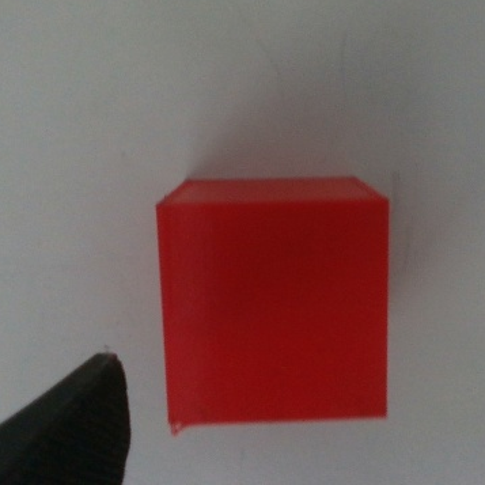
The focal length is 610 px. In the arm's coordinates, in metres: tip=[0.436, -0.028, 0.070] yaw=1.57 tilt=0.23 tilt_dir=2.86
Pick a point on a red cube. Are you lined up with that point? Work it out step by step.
Red cube: at (275, 307)
Going straight down, the gripper lands at: (304, 387)
Error right in the image ≈ -0.006 m
Error up in the image ≈ 0.017 m
Image right, in the arm's axes = (cos(yaw), sin(yaw)) = (cos(1.57), sin(1.57)) = (0.001, 1.000)
Image up, in the arm's axes = (-sin(yaw), cos(yaw)) = (-1.000, 0.001)
Move = error right · image right + error up · image up = -0.006 · (0.001, 1.000) + 0.017 · (-1.000, 0.001) = (-0.017, -0.006) m
Goal = tip + move = (0.436, -0.028) + (-0.017, -0.006) = (0.419, -0.034) m
Length of the move = √((-0.017)² + (-0.006)²) = 0.018 m
Lined up (within 0.02 m)? 0.018 < 0.02, so yes
